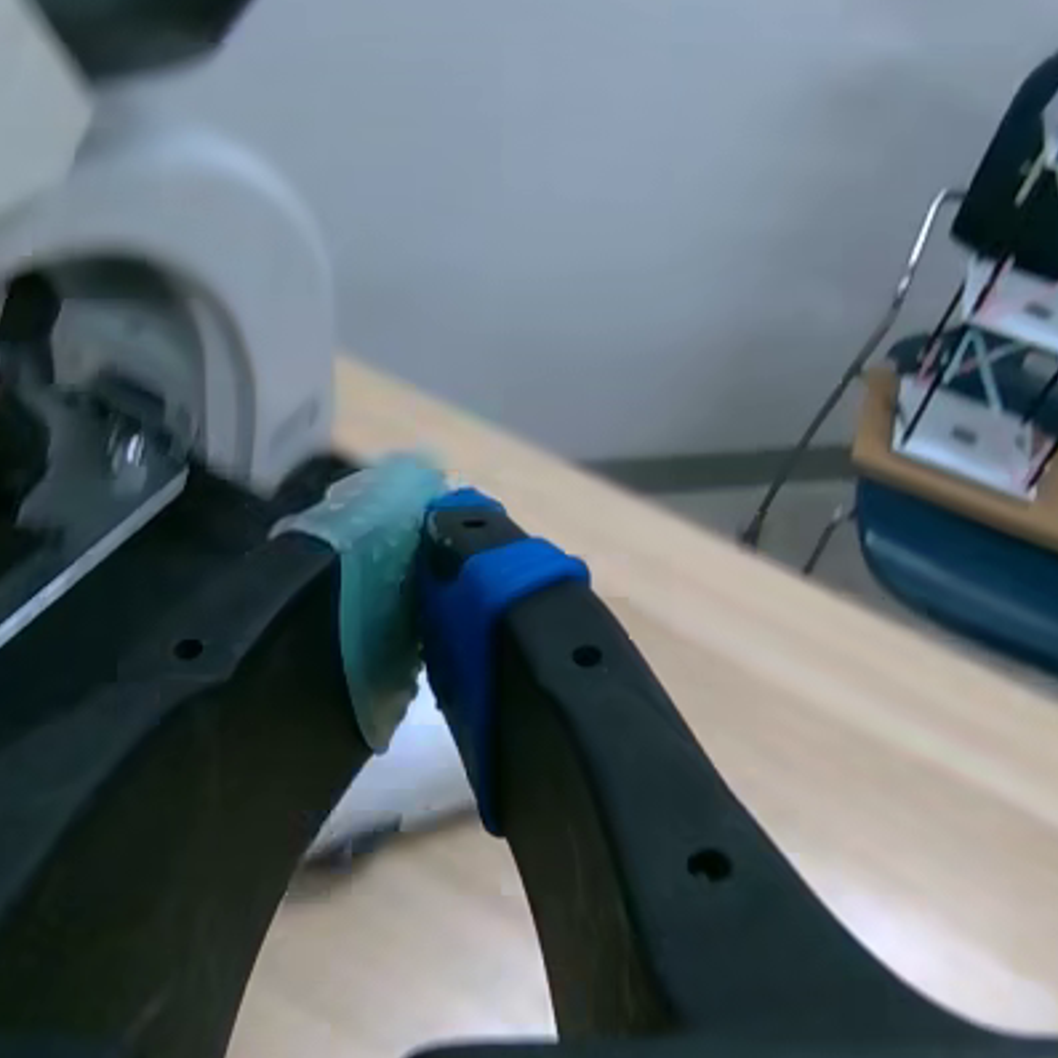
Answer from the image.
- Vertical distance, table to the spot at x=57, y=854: 31.6 cm
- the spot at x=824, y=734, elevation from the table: 0.0 cm
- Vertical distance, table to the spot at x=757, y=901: 32.4 cm
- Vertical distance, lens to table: 38.2 cm
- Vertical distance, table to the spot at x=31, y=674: 19.0 cm
